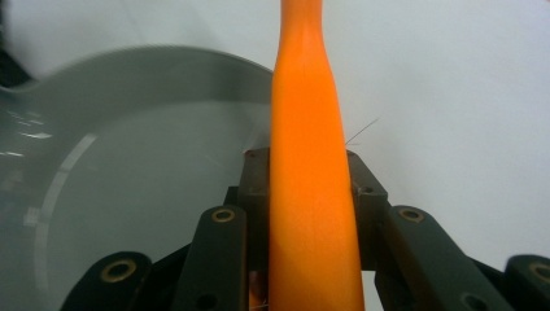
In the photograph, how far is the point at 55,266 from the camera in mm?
139

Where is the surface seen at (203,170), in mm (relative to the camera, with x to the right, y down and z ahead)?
(-41, 9, 163)

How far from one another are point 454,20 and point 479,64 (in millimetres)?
47

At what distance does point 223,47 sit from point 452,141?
16.6 cm

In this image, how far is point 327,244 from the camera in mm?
70

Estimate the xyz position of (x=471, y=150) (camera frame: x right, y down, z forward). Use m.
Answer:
(0.116, -0.002, 0.164)

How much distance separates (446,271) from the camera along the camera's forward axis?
0.171ft

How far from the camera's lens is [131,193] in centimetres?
15.7

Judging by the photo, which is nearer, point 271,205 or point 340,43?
point 271,205

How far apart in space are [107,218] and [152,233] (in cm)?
2.8

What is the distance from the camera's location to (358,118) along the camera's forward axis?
0.177 m

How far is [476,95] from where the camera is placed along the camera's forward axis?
184mm

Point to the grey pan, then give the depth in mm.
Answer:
(130, 175), 162 mm

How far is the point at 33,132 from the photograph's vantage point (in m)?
0.178

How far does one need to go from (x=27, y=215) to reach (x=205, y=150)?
10.1 centimetres

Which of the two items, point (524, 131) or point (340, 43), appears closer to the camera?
point (524, 131)

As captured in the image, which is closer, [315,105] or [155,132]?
[315,105]

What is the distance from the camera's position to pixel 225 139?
0.566ft
